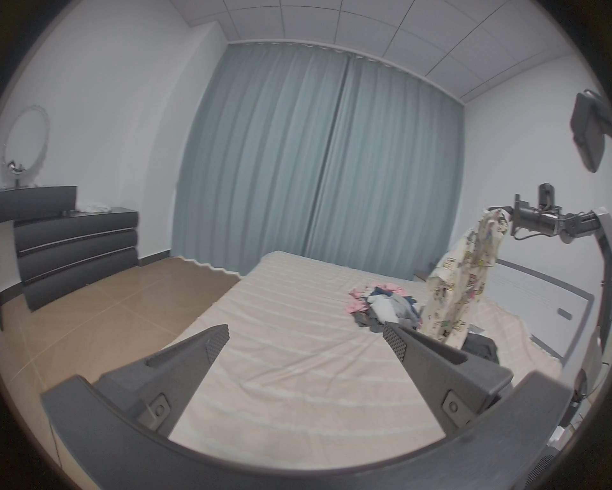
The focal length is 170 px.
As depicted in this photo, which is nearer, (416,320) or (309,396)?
(309,396)

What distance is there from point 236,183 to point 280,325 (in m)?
1.497

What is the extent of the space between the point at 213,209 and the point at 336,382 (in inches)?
70.66

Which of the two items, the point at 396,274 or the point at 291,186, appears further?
the point at 396,274

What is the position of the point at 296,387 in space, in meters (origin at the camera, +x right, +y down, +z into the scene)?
(-0.021, 0.324, 0.305)

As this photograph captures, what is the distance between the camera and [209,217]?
1611 millimetres

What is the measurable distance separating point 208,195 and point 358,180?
5.126 ft

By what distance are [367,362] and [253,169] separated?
67.78 inches

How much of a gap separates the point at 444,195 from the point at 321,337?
6.959 ft

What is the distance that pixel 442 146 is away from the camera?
1.445 meters

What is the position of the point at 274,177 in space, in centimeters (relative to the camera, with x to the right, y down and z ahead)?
(-30.0, -66.9, 154.3)

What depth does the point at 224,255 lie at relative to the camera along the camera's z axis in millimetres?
1709

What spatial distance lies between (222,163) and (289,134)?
2.457ft

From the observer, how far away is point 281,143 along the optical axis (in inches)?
58.04

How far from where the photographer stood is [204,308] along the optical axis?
1.067 m

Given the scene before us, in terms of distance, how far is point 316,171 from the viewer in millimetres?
1527

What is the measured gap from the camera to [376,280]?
122.3 centimetres

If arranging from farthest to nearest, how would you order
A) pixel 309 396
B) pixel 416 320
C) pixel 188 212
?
pixel 188 212
pixel 416 320
pixel 309 396

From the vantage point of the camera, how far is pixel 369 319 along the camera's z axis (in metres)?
0.611

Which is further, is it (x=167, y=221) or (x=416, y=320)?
(x=167, y=221)

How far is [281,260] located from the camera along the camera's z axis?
1.230 m

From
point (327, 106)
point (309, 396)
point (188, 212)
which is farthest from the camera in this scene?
point (188, 212)

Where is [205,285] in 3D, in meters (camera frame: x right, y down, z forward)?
(-0.925, 0.369, 1.372)
